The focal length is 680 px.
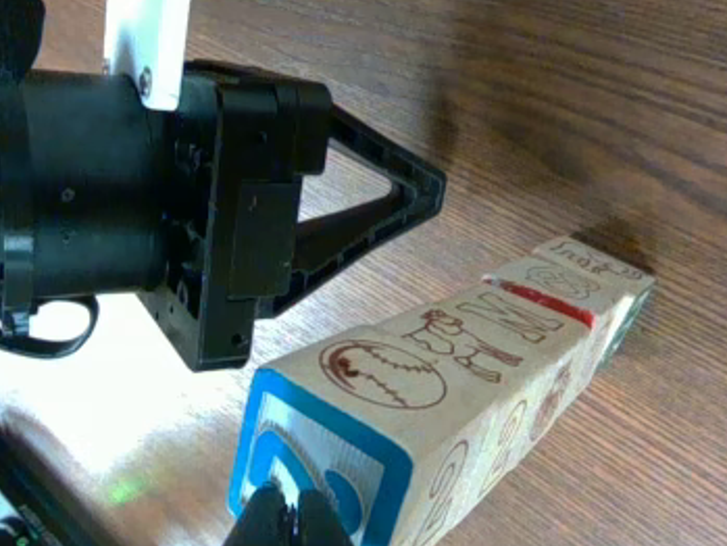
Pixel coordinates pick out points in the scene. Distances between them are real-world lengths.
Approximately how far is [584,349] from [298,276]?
0.078 metres

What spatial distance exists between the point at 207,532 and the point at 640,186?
0.876 ft

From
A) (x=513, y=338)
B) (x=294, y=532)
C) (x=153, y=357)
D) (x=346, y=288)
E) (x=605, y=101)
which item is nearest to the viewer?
(x=294, y=532)

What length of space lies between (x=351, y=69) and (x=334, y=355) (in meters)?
0.172

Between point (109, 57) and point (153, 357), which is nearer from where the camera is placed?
point (109, 57)

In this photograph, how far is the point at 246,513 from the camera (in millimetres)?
82

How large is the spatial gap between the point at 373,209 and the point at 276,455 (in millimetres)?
128

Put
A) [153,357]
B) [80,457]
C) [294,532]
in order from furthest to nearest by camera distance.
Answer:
[80,457] → [153,357] → [294,532]

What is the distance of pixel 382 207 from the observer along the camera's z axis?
0.220 metres

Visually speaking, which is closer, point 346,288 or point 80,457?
point 346,288

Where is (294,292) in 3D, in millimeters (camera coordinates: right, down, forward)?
(-20, 6, 194)

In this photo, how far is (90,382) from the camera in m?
0.381

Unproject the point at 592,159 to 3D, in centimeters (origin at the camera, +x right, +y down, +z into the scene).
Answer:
(7.0, -3.5, 21.9)

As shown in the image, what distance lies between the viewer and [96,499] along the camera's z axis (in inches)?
15.65

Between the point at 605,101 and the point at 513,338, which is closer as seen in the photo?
the point at 513,338

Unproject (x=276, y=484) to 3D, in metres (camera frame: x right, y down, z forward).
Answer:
(-0.014, 0.033, 0.104)

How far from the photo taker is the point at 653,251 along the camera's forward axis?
0.215 m

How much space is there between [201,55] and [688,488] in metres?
0.251

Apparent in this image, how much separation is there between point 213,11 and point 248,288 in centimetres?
18.5

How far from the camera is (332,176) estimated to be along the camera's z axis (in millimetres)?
271

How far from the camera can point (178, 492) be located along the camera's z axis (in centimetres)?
35.4

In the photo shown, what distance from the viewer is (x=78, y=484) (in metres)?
0.407

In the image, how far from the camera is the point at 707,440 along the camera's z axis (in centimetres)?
21.6
